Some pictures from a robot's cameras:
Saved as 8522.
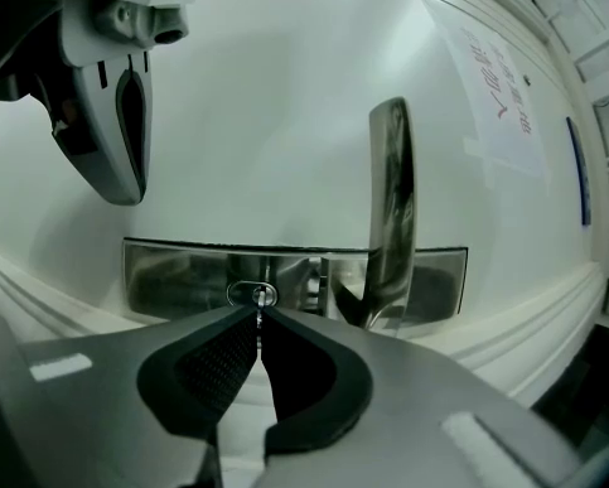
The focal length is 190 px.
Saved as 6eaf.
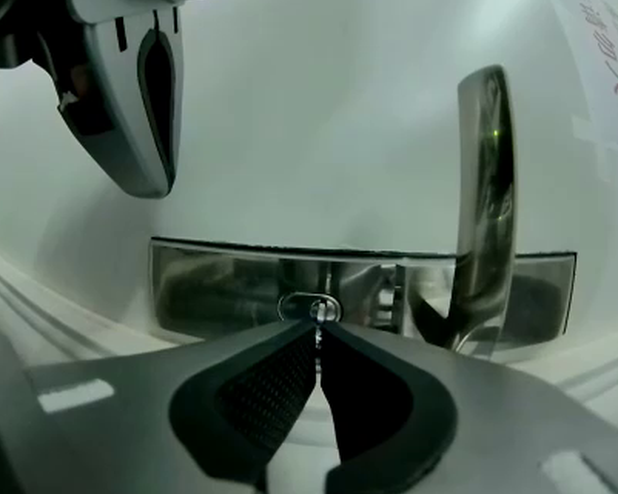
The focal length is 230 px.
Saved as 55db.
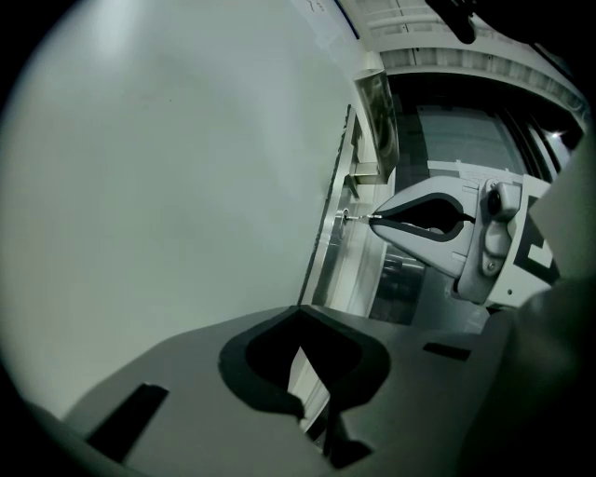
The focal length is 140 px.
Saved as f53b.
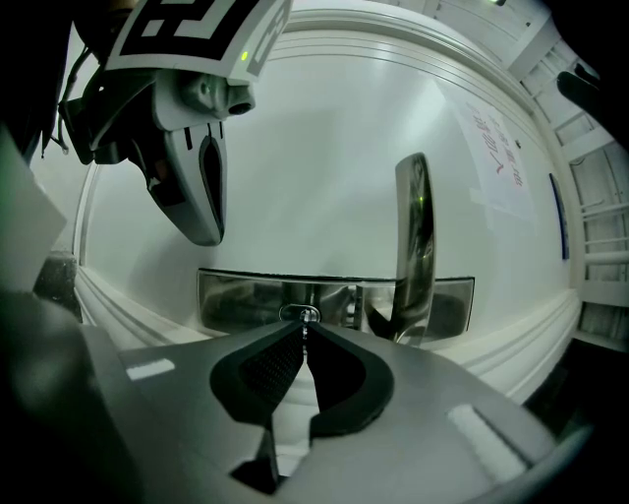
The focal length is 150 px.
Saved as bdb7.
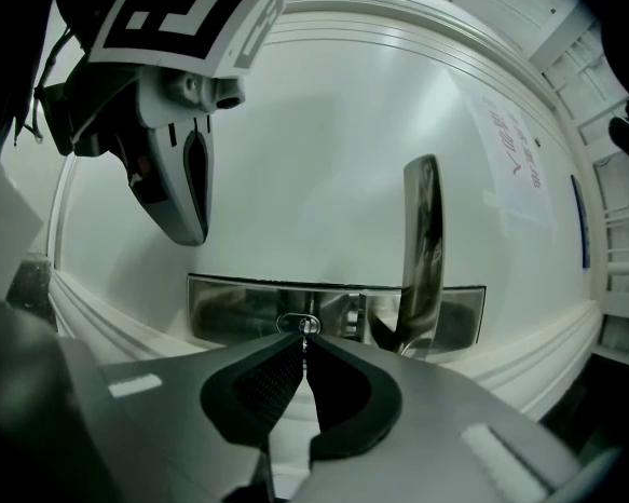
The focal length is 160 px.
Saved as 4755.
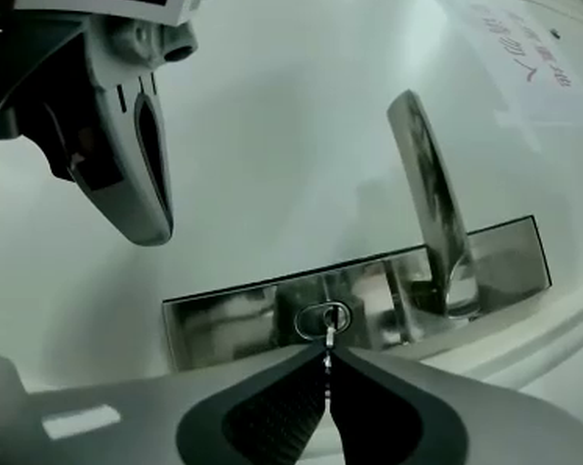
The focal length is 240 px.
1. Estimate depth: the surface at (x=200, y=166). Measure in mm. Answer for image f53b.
around 77 mm
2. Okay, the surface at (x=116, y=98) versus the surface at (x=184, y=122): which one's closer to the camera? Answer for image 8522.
the surface at (x=116, y=98)
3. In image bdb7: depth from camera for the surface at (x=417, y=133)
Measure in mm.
around 150 mm
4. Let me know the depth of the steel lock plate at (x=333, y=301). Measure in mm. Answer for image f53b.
around 129 mm
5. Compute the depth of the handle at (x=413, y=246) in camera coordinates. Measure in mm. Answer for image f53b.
around 80 mm
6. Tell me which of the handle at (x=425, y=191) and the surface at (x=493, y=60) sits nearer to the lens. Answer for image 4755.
the handle at (x=425, y=191)
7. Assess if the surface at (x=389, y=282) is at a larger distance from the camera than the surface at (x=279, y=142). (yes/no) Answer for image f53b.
no
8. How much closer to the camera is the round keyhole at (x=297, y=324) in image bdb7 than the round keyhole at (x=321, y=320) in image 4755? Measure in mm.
23 mm
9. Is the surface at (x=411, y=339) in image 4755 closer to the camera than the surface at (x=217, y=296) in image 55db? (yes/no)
no
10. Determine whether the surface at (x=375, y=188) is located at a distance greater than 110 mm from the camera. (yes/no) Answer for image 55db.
yes
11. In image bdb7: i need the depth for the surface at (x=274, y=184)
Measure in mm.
around 153 mm
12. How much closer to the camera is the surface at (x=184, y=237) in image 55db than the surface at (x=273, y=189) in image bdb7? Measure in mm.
96 mm
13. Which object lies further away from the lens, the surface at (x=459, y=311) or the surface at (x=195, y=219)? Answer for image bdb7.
the surface at (x=459, y=311)
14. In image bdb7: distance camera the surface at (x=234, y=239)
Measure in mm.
around 151 mm
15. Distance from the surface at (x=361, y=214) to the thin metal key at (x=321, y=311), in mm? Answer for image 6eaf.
around 64 mm
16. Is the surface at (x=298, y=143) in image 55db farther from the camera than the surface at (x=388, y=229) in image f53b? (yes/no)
no
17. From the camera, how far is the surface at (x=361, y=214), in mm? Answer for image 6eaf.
around 142 mm
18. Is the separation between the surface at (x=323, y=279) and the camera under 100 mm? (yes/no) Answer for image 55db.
no
